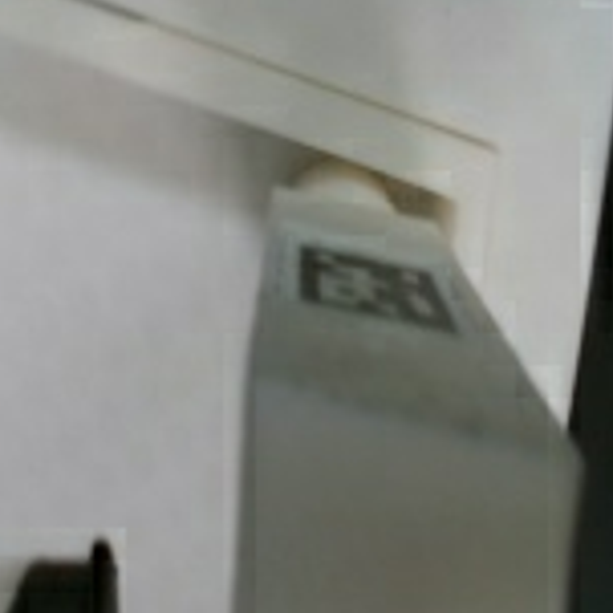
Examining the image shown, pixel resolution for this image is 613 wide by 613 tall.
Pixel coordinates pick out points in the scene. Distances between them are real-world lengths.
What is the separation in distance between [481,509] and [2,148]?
0.412 ft

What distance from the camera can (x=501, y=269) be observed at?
0.122 m

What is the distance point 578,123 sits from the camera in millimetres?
118

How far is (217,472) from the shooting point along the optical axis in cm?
15.5

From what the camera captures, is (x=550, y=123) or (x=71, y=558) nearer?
(x=550, y=123)

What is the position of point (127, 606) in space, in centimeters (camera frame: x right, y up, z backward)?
(-4.3, -4.1, -15.9)

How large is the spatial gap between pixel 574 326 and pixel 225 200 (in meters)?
0.076

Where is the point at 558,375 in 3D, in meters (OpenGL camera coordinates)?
(0.049, -0.008, -0.124)

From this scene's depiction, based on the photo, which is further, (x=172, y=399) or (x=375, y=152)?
(x=172, y=399)

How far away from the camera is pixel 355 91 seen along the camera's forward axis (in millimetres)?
118

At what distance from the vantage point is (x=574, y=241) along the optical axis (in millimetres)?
121

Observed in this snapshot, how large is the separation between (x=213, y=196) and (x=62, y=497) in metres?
0.055

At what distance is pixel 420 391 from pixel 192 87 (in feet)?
0.233

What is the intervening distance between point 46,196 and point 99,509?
43 millimetres

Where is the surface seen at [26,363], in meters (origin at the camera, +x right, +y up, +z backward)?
(-0.065, -0.007, -0.152)

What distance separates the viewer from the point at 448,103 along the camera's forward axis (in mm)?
118

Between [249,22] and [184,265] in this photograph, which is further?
[184,265]

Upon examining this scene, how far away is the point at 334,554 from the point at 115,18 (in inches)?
3.22

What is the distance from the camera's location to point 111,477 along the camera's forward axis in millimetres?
155

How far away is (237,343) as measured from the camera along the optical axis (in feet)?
0.494

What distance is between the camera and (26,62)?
0.143 m
